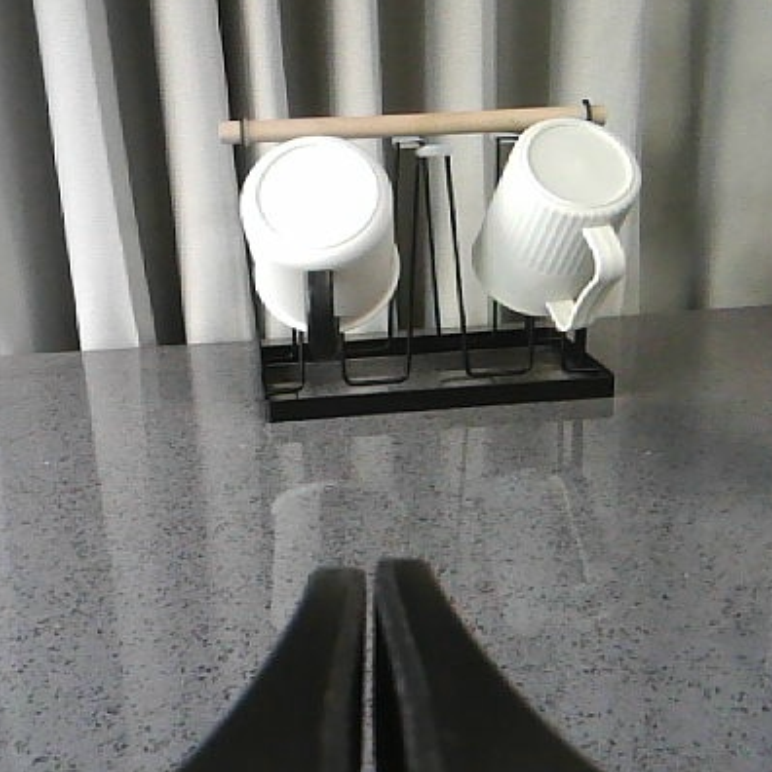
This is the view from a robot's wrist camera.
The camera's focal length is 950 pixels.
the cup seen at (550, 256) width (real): 8.2 cm
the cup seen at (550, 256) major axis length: 11.7 cm
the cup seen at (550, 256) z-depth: 55.6 cm
